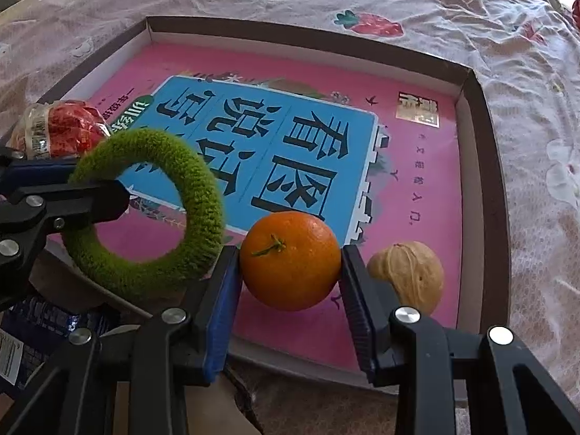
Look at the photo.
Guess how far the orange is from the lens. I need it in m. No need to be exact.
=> 0.11 m.
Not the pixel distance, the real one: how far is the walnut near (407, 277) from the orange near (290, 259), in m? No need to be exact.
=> 0.05 m.
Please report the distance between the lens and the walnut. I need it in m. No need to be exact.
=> 0.11 m.
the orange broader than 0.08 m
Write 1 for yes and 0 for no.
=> 0
